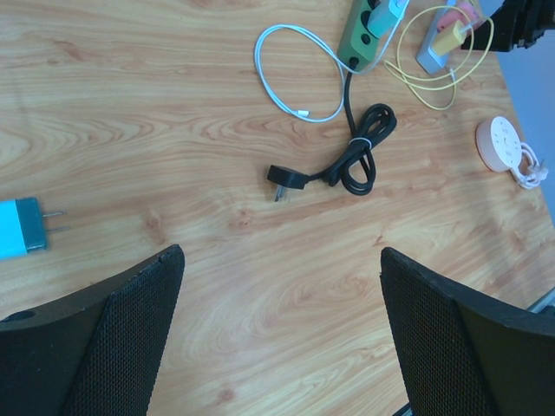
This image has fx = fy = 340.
Prompt: Does the gap between the lens and the spot at pixel (375, 315) exceed 60 centimetres?
a: Yes
b: No
Response: b

Prompt: Does the gap between the lens and the spot at pixel (92, 100) exceed 75 centimetres?
a: No
b: Yes
Response: a

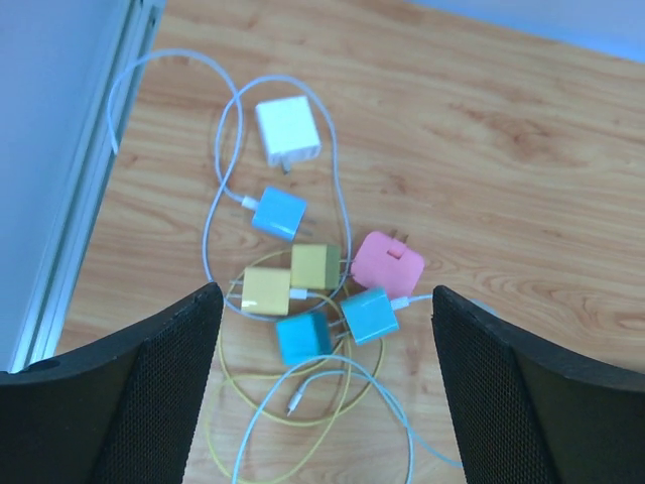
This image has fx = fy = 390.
Prompt: Does the gap between the lens and the spot at pixel (462, 243) exceed 20 centimetres?
a: Yes
b: No
Response: a

Prompt: Does the gap between the lens and the spot at pixel (143, 85) exceed 20 centimetres?
a: No
b: Yes
Response: b

